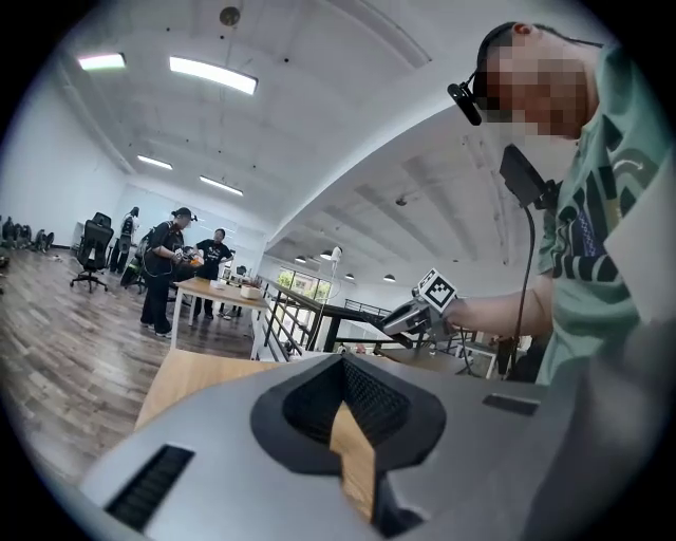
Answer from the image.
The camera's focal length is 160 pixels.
<question>From where this photo was taken, how far away is the spot at [448, 163]?</question>
<answer>2.06 metres</answer>
<question>Quick one: depth of the spot at [298, 167]?</question>
<answer>3.33 metres</answer>
<question>The spot at [484, 281] — depth?</question>
<answer>4.56 metres</answer>
